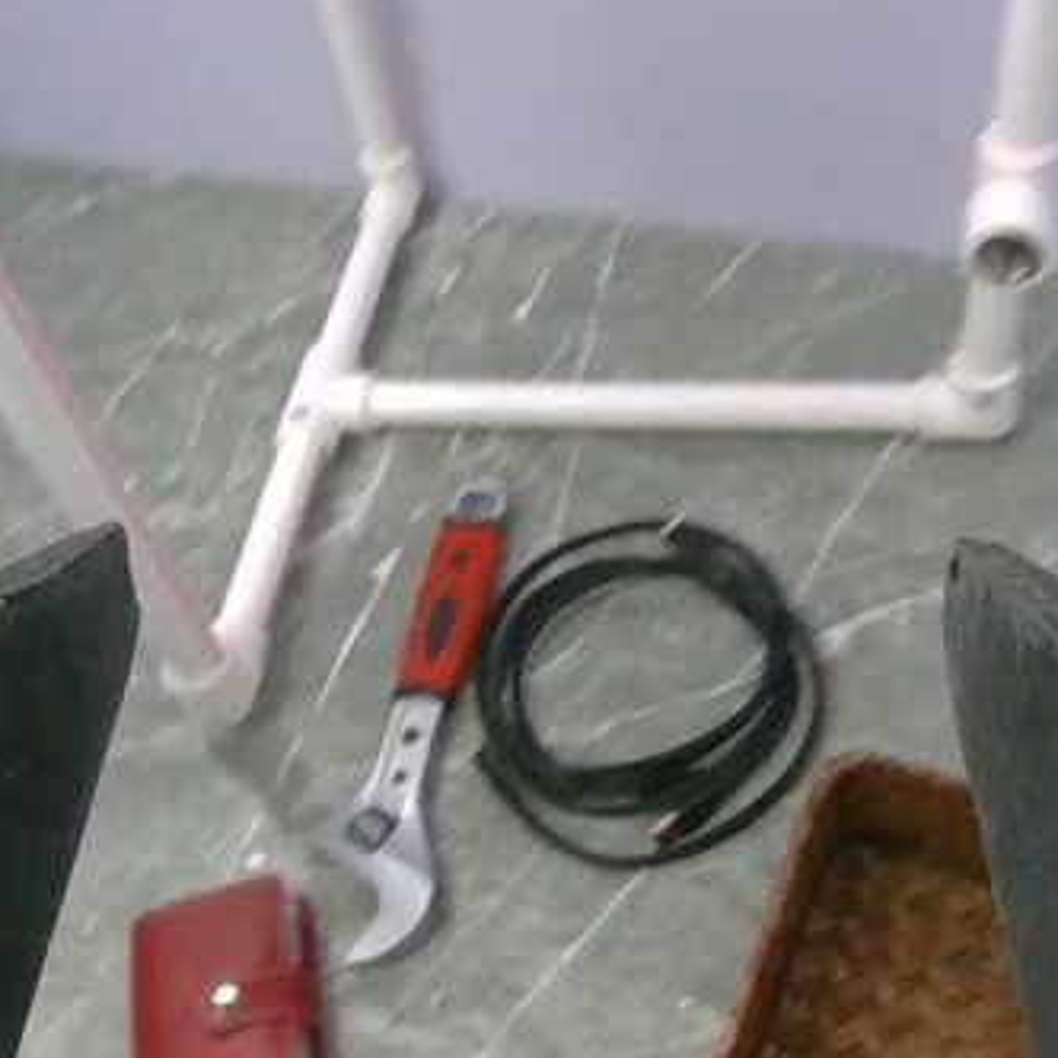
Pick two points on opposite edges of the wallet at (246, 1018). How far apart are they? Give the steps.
Real span ≈ 7.7 cm
Edges: (134, 1022), (322, 1016)
Span in the image = sqrt((322 - 134)^2 + (1022 - 1016)^2) = 188 px
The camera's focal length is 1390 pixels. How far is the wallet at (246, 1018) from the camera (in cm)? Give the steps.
Distance from the camera = focal length * real span / span in the image = 1390 * 7.7 / 188 = 56.9 cm
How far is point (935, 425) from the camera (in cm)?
70.6
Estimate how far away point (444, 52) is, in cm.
84.0
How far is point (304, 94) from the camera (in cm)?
90.2
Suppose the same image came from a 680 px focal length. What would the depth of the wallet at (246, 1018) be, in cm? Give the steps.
Distance from the camera = focal length * real span / span in the image = 680 * 7.7 / 188 = 27.9 cm
